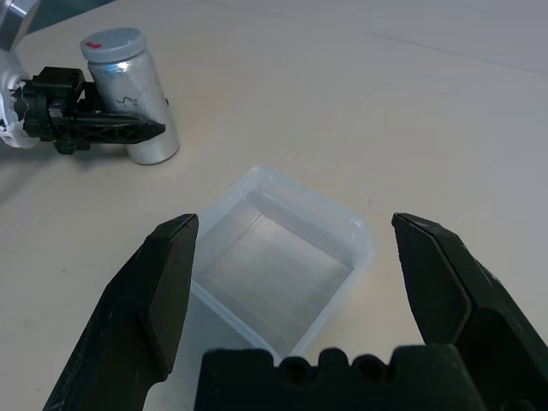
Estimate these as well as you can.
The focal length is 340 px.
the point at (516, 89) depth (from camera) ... 15.1 inches
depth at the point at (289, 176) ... 12.7 inches
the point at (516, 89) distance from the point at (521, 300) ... 11.1 inches
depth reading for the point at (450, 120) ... 14.1 inches
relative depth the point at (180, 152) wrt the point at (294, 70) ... -4.1 inches
